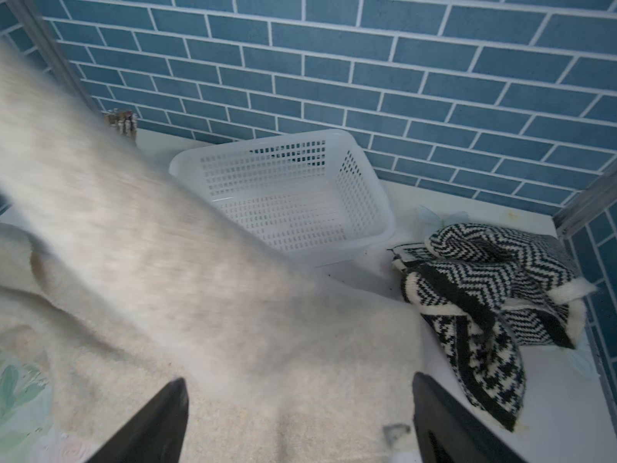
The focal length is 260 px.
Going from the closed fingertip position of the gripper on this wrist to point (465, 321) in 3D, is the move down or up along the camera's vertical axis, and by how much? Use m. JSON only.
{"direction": "down", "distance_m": 0.055}

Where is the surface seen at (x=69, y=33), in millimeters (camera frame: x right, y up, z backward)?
(-545, 420, -562)

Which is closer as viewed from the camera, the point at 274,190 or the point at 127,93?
the point at 274,190

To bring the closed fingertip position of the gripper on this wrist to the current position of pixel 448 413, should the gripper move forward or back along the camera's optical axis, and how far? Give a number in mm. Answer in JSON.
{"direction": "back", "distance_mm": 20}

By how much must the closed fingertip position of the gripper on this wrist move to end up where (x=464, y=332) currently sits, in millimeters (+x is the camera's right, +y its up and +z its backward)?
(207, -69, -255)

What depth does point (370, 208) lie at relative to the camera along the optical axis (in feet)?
1.45

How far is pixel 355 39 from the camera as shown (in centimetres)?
44.9

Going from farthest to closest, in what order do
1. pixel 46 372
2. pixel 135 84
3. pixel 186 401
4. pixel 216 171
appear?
1. pixel 135 84
2. pixel 216 171
3. pixel 46 372
4. pixel 186 401

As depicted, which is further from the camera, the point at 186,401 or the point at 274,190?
the point at 274,190

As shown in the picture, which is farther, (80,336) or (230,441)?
(80,336)

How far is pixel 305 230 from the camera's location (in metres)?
0.52

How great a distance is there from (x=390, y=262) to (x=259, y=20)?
0.48m

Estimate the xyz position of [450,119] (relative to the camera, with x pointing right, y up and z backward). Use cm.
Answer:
(25.5, 19.0, -49.6)

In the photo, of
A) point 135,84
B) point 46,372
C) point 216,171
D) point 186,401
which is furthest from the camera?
point 135,84

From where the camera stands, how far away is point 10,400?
0.33m

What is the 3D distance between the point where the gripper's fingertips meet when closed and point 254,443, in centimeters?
31.0

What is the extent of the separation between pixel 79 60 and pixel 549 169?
1048 millimetres

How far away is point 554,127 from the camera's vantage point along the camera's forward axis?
0.46m

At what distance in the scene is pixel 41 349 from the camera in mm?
371

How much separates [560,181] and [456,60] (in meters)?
0.30

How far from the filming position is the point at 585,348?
1.406 ft

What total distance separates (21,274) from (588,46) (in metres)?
0.95

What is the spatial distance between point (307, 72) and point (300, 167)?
0.17 meters

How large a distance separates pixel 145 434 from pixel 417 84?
547 millimetres

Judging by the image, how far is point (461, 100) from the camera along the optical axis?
0.47 metres

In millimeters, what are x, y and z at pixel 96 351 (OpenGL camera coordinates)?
(-327, -172, -373)

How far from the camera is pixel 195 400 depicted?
0.34 meters
